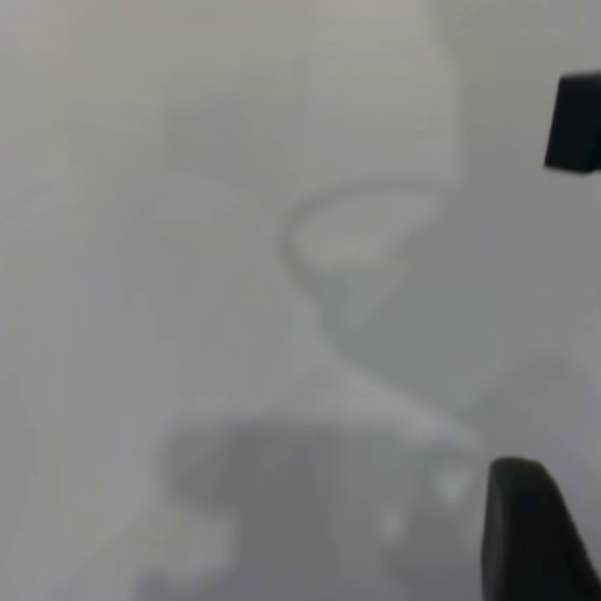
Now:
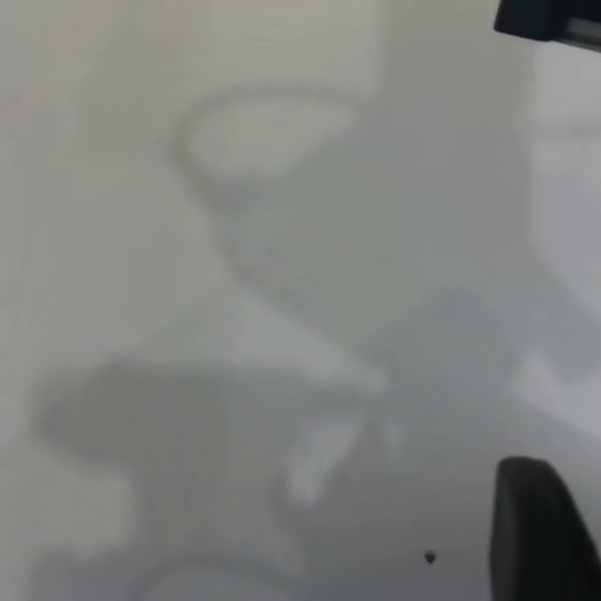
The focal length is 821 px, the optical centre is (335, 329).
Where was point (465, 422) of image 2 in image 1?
[559, 480]
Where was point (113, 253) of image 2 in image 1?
[235, 339]
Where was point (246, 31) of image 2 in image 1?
[342, 137]
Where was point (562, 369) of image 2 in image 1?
out of view
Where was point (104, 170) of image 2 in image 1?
[225, 267]
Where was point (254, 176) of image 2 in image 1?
[354, 264]
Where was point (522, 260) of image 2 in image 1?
out of view
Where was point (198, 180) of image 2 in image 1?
[305, 271]
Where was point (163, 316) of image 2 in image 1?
[279, 392]
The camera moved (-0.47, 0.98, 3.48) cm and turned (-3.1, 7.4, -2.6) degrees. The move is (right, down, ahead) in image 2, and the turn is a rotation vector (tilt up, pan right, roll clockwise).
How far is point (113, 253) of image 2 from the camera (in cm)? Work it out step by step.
In image 1: (235, 339)
Lens distortion: small
With the camera's turn undone = (235, 339) rotated by (3.1, -7.4, 2.6) degrees = (126, 287)
Shift in y = 287 - 253 = 34 px
Pixels from centre = 287 - 329 = -42 px
Depth = (focal length * move down - pixels from centre * move ahead) / shift = (821 * 0.98 - (-42) * 3.48) / 34 = (804.58 - (-146.16)) / 34 = 950.74 / 34 = 28.0 cm
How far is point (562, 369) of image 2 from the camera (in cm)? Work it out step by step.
In image 1: out of view, so can't triangulate
Depth by eye ~ 31.7 cm
